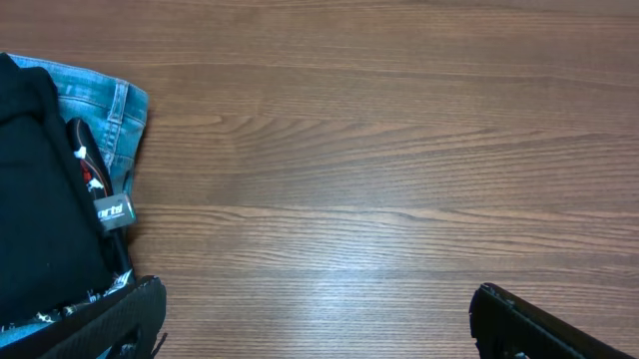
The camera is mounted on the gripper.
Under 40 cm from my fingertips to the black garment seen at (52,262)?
yes
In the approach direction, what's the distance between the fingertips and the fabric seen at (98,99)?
263 mm from the fingertips.
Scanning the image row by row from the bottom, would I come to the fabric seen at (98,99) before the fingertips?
No.
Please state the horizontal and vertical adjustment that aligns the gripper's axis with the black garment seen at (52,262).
It's 194 mm to the left and 84 mm down in the gripper's frame.
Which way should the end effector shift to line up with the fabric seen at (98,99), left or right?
Looks like left.
